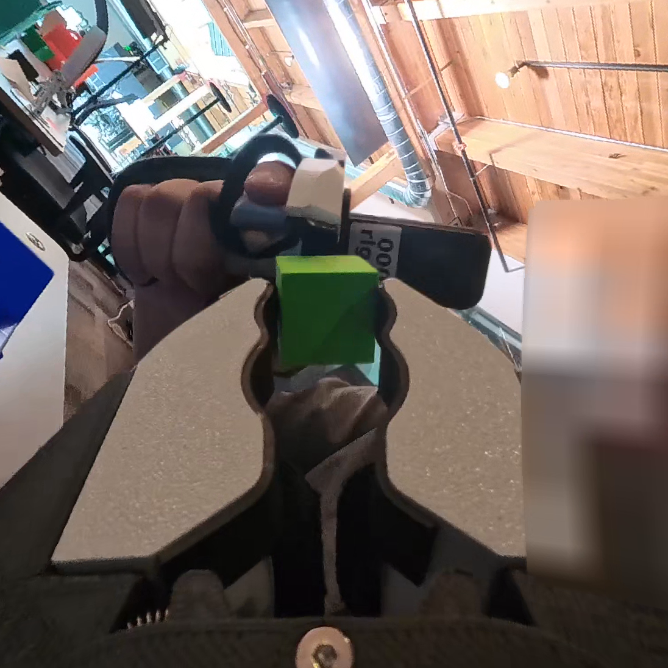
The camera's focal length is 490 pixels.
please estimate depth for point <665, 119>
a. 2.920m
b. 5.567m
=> a
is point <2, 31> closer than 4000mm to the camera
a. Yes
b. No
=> a
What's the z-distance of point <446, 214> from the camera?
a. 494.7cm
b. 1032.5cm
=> a
